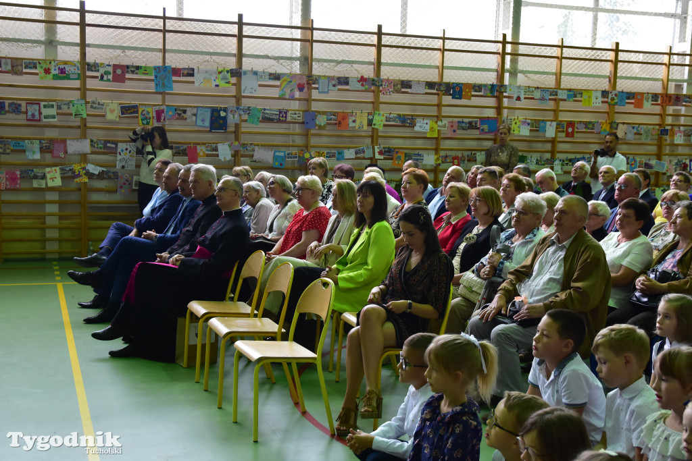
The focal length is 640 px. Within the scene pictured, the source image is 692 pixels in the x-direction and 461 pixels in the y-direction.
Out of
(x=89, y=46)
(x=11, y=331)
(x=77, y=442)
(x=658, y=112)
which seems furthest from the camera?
(x=658, y=112)

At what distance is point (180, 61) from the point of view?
8.41 metres

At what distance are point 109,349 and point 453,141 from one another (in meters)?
6.54

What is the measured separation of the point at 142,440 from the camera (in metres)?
3.15

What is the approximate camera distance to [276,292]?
4.49 meters

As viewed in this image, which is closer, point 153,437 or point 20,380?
point 153,437

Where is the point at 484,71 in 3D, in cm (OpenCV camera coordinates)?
(212, -244, 983)

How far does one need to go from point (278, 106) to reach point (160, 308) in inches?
200

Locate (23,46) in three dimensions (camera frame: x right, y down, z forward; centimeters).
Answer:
(-396, -226, 786)

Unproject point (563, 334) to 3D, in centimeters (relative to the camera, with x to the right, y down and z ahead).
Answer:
(85, 41, 251)

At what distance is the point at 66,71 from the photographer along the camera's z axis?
25.8 ft

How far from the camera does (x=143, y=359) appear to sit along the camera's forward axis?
445cm

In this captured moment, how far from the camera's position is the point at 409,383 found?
242 cm

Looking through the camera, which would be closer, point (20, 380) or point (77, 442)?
point (77, 442)

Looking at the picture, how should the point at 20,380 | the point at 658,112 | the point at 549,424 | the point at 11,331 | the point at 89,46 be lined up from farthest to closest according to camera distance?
the point at 658,112, the point at 89,46, the point at 11,331, the point at 20,380, the point at 549,424

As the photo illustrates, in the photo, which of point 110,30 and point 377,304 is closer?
point 377,304

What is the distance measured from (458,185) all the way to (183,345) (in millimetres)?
2243

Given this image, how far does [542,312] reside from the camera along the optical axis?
11.4 feet

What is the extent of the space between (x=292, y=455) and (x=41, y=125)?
648cm

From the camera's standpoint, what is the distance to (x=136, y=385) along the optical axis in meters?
3.93

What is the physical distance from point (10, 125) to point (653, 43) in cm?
997

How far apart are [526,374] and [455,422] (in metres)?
2.41

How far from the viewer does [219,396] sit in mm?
3621
